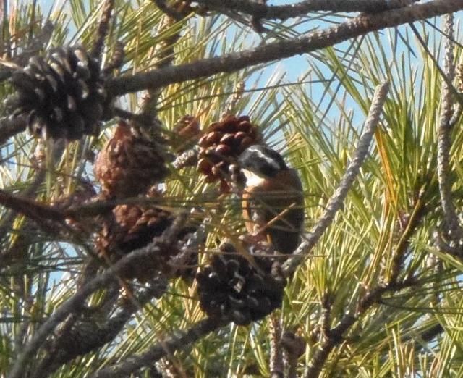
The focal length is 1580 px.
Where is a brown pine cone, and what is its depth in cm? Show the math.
Position in the image: (141, 234)
Edges: (103, 220), (195, 263)
Size in pixels = sqrt((195 - 103)**2 + (263 - 220)**2) = 102 px
Physical size ~ 7.4 cm
Distance = focal length * physical size / size in pixels = 1580 * 7.4 / 102 = 114.6 cm
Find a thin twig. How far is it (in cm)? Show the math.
Position in the image: (343, 182)
Edges: (290, 274), (388, 83)
Size in pixels = sqrt((388 - 290)**2 + (274 - 83)**2) = 215 px
Physical size ~ 16.0 cm
Distance = focal length * physical size / size in pixels = 1580 * 16.0 / 215 = 117.6 cm
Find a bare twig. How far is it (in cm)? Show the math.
Position in the image: (445, 140)
Edges: (445, 16), (456, 244)
Size in pixels = sqrt((456 - 445)**2 + (244 - 16)**2) = 228 px
Physical size ~ 16.5 cm
Distance = focal length * physical size / size in pixels = 1580 * 16.5 / 228 = 114.3 cm
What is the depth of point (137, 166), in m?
1.071
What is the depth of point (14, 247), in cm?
123.0
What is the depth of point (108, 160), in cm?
110.3
